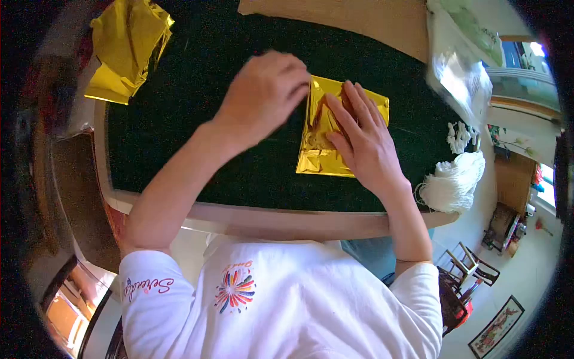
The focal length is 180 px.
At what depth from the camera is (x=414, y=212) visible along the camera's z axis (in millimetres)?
236

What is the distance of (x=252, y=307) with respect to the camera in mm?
167

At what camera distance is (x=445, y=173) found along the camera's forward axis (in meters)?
0.270

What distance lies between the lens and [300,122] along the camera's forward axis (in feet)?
0.805

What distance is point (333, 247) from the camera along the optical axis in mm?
285

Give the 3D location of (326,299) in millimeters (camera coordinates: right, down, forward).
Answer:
(48, 157, 195)

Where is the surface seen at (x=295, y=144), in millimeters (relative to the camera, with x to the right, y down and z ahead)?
(9, -46, 251)

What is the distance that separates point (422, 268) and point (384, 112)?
26.4 centimetres

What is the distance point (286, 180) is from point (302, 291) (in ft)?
0.509

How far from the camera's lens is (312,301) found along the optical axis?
0.625ft

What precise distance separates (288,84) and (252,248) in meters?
0.212

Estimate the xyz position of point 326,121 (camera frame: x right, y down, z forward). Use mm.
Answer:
(52, -77, 241)

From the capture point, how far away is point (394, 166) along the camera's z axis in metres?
0.219

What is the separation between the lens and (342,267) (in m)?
0.249

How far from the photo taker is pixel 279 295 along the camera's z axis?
0.191m
